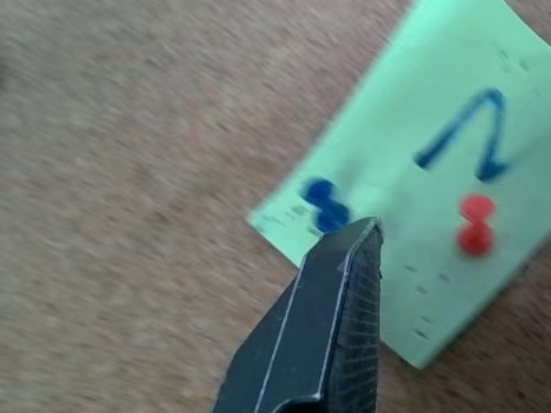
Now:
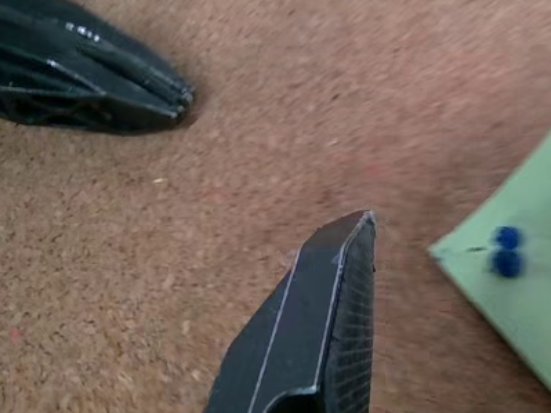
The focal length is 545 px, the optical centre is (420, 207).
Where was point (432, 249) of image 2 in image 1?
[253, 215]
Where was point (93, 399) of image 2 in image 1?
out of view
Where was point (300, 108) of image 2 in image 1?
[107, 79]
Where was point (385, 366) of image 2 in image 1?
[204, 346]
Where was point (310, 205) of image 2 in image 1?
[121, 185]
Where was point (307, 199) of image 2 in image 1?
[117, 179]
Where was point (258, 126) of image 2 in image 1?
[62, 105]
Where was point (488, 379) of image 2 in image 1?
hidden
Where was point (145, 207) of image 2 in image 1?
out of view
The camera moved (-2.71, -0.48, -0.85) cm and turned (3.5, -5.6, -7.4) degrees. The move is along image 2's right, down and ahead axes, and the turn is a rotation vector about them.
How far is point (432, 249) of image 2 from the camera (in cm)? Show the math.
Same point in image 1: (253, 215)
Lens distortion: small
Without the rotation = (253, 215) rotated by (-3.5, 5.6, 7.4) degrees = (308, 230)
Shift in x = 308 − 432 = -124 px
Pixels from centre = 308 − 420 = -112 px
Depth = (focal length × move right − pixels from centre × move ahead) ÷ shift = (545 × (-2.71) − (-112) × (-0.85)) ÷ (-124) = (-1476.95 − 95.2) ÷ (-124) = -1572.15 ÷ (-124) = 12.7 cm
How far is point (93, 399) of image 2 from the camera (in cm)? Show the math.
Same point in image 1: out of view, so can't triangulate
Depth by eye ≈ 11.6 cm
